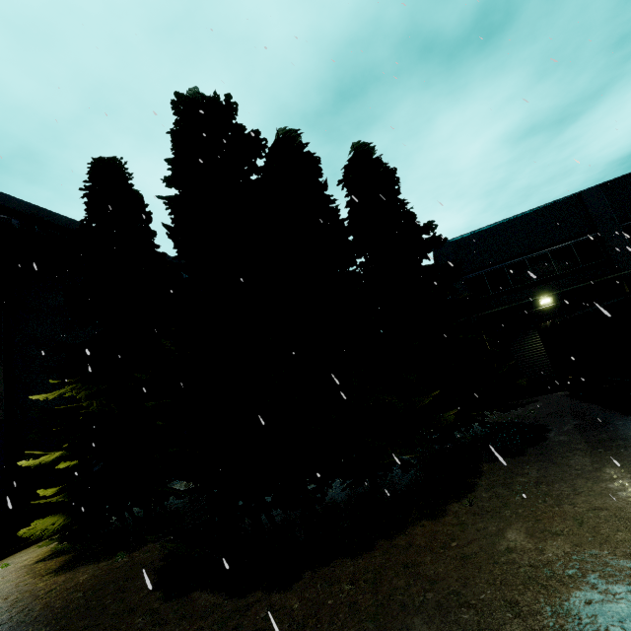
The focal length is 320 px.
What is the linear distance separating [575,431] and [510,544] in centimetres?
688

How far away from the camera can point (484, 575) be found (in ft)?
15.1

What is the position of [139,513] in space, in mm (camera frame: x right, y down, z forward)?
(-7644, 8586, 13703)

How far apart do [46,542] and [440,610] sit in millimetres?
11637

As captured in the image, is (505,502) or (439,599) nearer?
(439,599)

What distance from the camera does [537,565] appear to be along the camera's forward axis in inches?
179

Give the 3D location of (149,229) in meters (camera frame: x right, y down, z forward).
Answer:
(-7.53, -3.91, 14.30)

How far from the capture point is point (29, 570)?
390 inches

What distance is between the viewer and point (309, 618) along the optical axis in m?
4.64

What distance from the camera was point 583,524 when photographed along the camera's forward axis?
5.21m

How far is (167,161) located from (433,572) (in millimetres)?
14762

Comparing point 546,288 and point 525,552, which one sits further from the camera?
point 546,288

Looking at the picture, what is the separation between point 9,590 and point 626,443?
55.5 ft

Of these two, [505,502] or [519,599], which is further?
[505,502]

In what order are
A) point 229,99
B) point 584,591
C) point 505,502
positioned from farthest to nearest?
point 229,99, point 505,502, point 584,591

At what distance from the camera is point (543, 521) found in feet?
18.3

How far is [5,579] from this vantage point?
9648 millimetres

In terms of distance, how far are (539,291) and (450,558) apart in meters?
17.4

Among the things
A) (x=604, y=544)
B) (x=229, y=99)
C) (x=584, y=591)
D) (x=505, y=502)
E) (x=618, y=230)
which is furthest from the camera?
(x=618, y=230)

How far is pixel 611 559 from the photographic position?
4.30m

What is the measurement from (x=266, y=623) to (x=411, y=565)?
244cm

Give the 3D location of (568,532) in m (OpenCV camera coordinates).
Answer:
(4.08, 3.50, 5.09)

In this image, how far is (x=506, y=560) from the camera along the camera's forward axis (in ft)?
15.8
